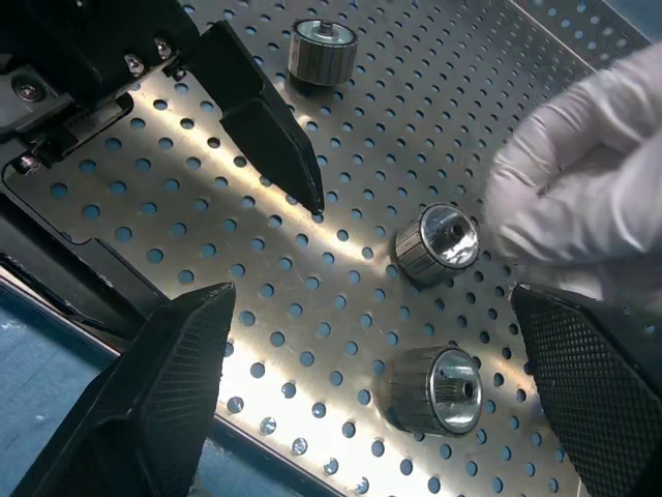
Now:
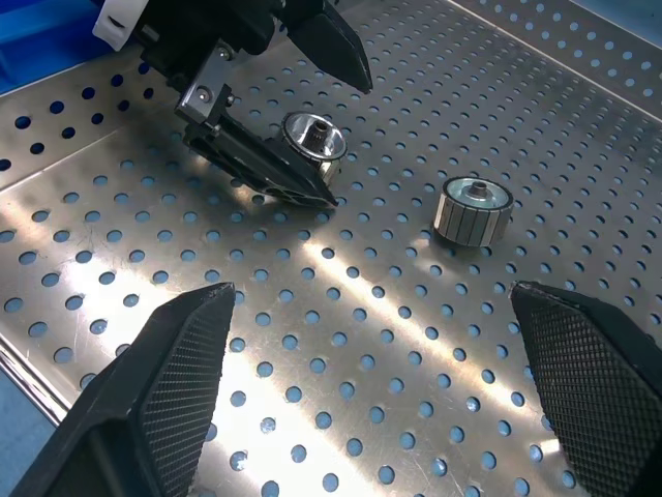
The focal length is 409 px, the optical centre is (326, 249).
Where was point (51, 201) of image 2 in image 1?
out of view
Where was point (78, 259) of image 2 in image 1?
out of view
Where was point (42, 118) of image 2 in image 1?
out of view
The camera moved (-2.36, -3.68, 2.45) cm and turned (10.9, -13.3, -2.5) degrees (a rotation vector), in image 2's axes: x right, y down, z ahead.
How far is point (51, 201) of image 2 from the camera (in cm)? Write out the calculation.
Match in image 1: out of view, so can't triangulate
Estimated depth ≈ 19.7 cm
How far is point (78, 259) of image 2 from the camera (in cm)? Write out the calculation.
Match in image 1: out of view, so can't triangulate
Estimated depth ≈ 18.4 cm
